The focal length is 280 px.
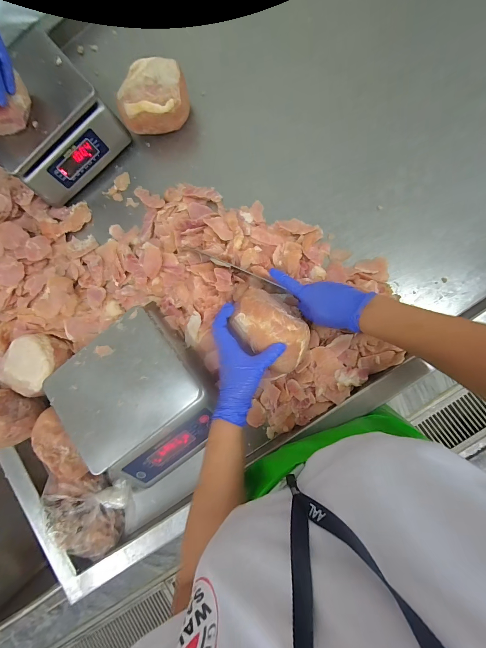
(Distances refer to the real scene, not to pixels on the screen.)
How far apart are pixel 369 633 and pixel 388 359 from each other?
382 millimetres

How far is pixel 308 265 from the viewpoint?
526mm

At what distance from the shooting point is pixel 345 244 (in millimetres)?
541

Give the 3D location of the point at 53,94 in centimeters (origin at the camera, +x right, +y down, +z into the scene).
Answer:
(-37.7, -45.7, 55.9)

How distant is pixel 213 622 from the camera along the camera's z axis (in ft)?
0.650

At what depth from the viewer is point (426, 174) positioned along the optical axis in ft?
1.746

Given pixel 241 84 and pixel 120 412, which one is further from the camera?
pixel 241 84

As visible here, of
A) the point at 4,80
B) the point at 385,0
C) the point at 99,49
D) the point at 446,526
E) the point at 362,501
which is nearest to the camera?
the point at 446,526

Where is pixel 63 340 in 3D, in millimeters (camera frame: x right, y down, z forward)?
(-362, 33, 567)

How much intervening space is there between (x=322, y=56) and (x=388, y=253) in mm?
437

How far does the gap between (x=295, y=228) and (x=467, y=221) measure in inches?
12.17

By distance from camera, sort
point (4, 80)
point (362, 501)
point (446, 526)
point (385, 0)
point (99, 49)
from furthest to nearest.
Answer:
point (99, 49), point (385, 0), point (4, 80), point (362, 501), point (446, 526)

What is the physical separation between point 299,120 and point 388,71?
181mm

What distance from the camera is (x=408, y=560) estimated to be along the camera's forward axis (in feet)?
0.537

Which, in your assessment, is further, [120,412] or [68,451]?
[68,451]

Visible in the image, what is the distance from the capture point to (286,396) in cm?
48.5

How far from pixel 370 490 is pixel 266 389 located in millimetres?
297

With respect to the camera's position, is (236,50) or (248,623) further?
(236,50)

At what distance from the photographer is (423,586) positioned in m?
0.150

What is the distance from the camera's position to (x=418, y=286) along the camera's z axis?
50.4 cm

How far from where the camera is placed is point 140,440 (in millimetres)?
445

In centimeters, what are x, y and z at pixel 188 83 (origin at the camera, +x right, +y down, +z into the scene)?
(-12.1, -53.1, 62.0)

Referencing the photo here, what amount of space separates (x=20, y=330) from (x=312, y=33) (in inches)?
33.69
